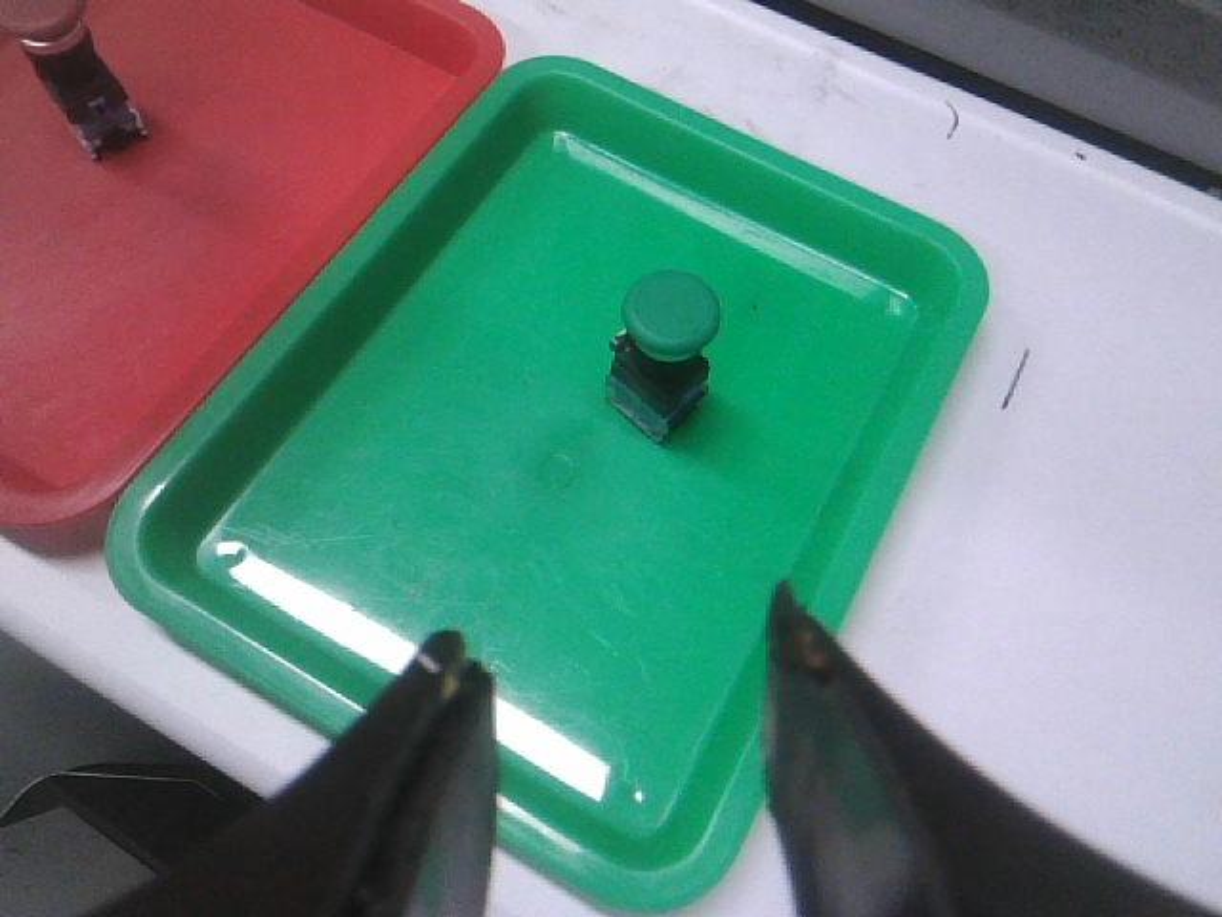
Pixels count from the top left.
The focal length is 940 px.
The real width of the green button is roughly 3.6cm.
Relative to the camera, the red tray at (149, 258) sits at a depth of 43.4cm.
